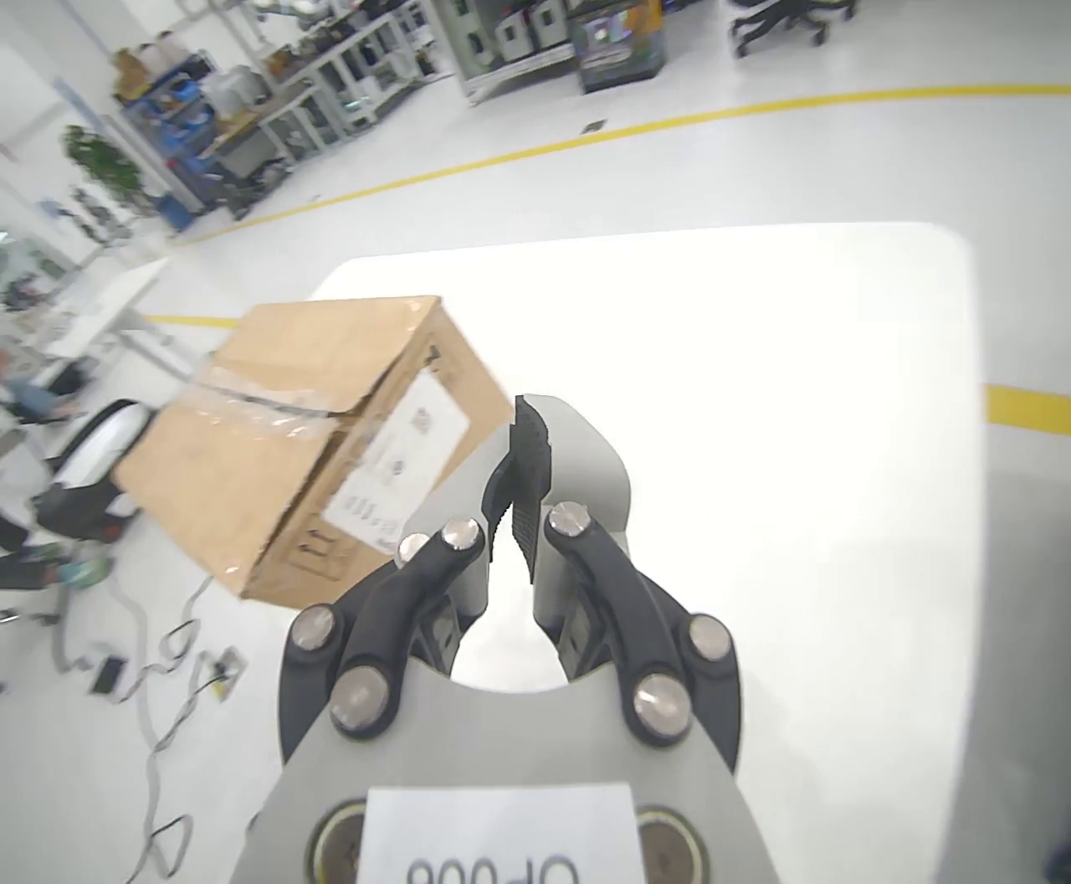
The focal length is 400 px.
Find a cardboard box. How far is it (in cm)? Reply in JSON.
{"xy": [288, 468], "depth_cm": 25.9}
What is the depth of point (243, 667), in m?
1.119
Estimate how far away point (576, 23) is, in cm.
225.5
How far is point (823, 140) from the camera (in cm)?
141.4
